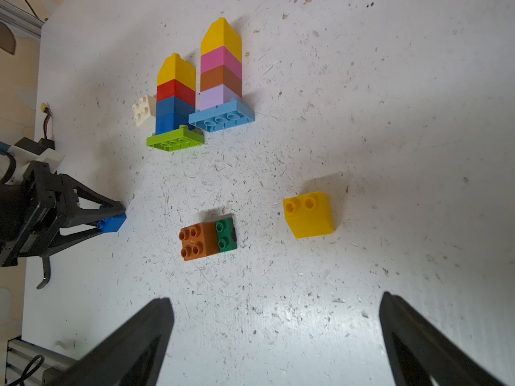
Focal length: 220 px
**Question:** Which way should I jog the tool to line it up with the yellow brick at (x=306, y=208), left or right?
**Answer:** From the hand's current position, the yellow brick at (x=306, y=208) is to the right.

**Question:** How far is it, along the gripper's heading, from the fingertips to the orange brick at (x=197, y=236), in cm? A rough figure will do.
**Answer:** In the pointing direction, the distance still to close between the jaws and the orange brick at (x=197, y=236) is 11 centimeters.

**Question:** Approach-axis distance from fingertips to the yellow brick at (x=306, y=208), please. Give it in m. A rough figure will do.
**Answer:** To be level with the yellow brick at (x=306, y=208), the gripper must still advance 0.08 meters.

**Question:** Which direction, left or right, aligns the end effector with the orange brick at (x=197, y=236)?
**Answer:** Compared with the jaws, the orange brick at (x=197, y=236) is off to the left.

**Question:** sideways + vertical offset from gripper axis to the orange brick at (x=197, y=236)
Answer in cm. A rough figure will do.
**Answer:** The sideways and vertical offset from the gripper's axis to the orange brick at (x=197, y=236) is 8 centimeters left and 5 centimeters down.

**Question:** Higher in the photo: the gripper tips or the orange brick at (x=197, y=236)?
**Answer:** The orange brick at (x=197, y=236) is higher in the photo.

